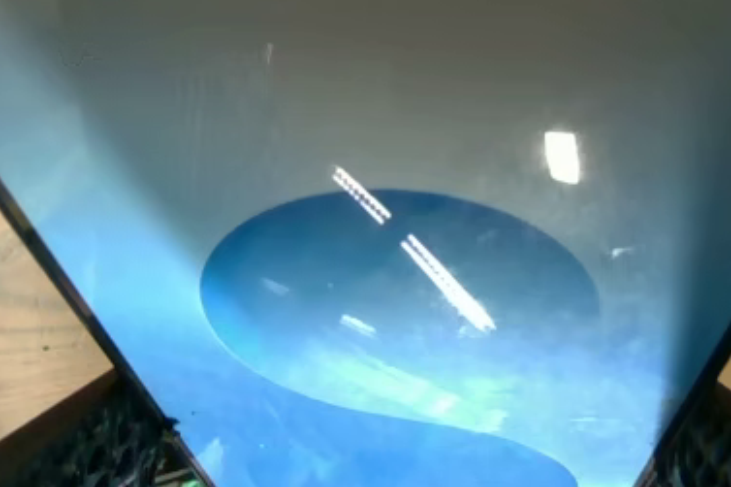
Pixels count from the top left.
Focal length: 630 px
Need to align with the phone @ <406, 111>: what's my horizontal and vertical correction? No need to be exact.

left 0.00 meters and up 0.05 meters

